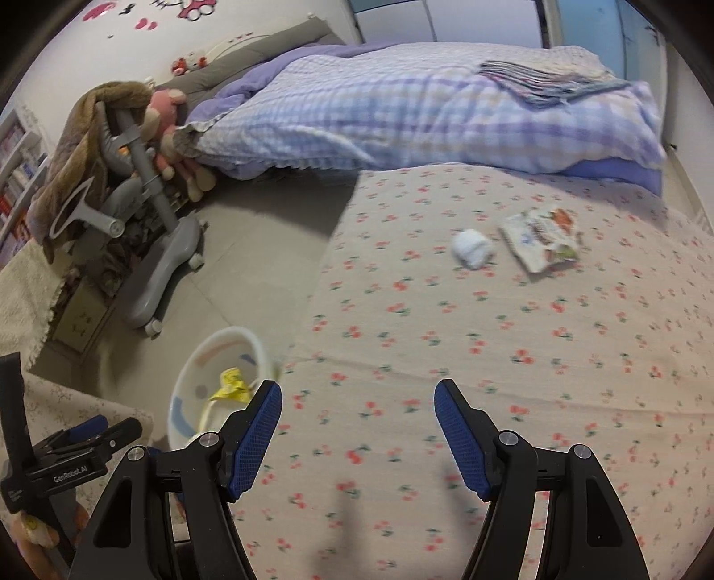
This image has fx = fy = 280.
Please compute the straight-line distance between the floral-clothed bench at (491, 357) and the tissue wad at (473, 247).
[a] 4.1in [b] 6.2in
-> a
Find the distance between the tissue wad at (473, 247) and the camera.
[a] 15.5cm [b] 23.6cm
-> b
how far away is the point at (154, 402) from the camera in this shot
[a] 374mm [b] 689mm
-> b
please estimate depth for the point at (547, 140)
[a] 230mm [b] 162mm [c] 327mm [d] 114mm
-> a
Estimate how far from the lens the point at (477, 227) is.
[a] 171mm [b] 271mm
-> b
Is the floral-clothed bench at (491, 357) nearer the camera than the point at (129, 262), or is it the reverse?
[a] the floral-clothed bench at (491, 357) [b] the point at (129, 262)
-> a
